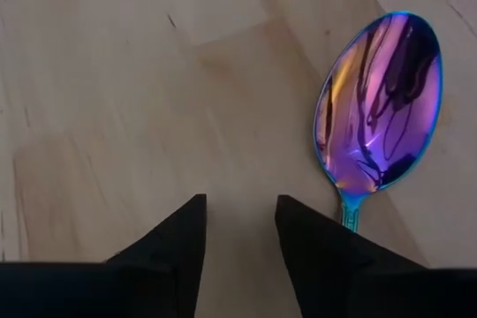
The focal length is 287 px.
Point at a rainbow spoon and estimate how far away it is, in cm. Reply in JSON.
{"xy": [378, 101], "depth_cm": 8.8}
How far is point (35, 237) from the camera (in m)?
0.10
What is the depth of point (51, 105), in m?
0.12
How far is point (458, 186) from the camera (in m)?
0.10
